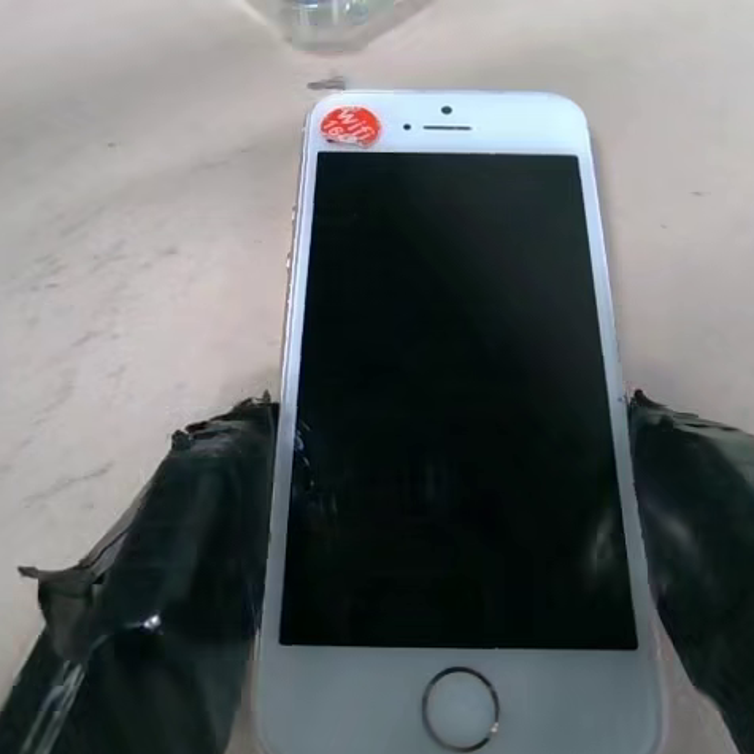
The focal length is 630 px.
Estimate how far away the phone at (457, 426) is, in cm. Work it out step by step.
Physical span ≈ 5.4 cm
Edge pixels: (278, 426), (626, 426)
Span in pixels = 626 − 278 = 348 px
Distance = focal length × physical span / span in pixels = 630 × 5.4 / 348 = 9.8 cm
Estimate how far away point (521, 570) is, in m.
0.089
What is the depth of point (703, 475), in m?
0.073
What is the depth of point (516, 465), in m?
0.095
